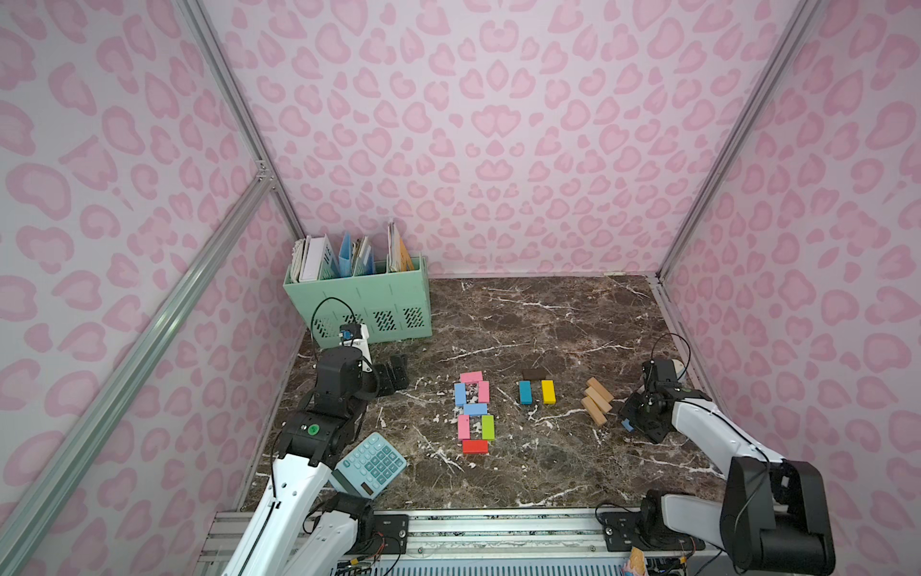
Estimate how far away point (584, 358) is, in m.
1.028
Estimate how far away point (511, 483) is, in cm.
81.9
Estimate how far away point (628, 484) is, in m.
0.816
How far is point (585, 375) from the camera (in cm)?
99.6
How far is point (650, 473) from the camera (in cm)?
82.8
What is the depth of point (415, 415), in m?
0.922
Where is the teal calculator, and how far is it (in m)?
(369, 468), 0.820 m
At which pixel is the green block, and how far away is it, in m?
(488, 422), 0.903 m
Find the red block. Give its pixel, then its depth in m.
(472, 446), 0.867 m
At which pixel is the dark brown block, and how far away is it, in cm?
(529, 373), 99.3 cm
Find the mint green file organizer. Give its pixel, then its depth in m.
(394, 305), 0.954 m
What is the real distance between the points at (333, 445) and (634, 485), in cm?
67.5
